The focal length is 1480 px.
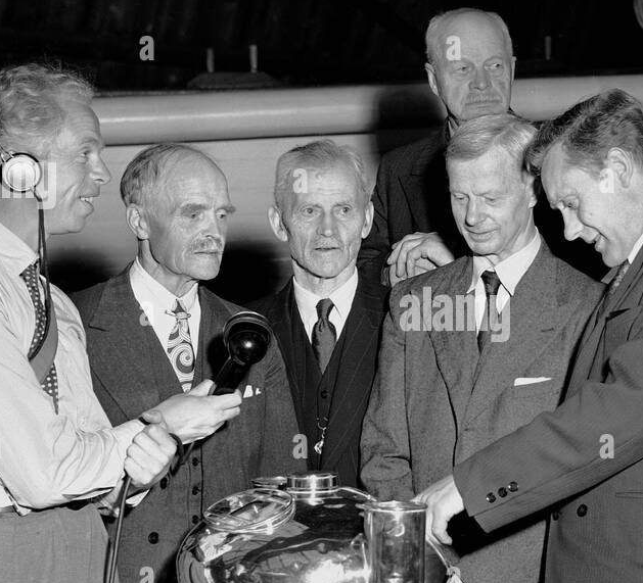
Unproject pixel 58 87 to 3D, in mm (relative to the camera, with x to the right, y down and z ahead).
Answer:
(-383, -299, 2230)

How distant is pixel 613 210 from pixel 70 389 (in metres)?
0.84

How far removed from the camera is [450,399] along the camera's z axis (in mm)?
2374

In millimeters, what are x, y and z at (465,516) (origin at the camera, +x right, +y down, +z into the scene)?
(231, 362, 2359)

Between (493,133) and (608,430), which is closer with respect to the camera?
(608,430)

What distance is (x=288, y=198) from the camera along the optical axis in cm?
268

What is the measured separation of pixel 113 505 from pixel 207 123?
1.75m

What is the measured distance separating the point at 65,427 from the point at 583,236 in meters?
0.77

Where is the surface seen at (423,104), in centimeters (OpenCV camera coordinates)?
(28, -51, 402)

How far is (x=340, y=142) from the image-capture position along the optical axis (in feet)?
13.7

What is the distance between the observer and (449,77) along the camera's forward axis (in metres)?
3.02

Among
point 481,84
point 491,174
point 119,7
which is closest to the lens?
point 491,174

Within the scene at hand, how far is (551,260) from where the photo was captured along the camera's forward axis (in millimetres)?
2411

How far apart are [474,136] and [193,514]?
83cm

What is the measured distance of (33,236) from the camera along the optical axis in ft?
7.20

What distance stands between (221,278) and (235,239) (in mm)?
127

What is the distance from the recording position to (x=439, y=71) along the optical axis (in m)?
3.06

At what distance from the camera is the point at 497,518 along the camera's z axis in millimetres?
1935

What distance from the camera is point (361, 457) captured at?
247cm

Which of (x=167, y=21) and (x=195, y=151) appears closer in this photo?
(x=195, y=151)

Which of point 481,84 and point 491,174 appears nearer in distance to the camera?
point 491,174

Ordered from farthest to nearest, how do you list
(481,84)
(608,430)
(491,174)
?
(481,84) → (491,174) → (608,430)

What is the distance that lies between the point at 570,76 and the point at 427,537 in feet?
8.15
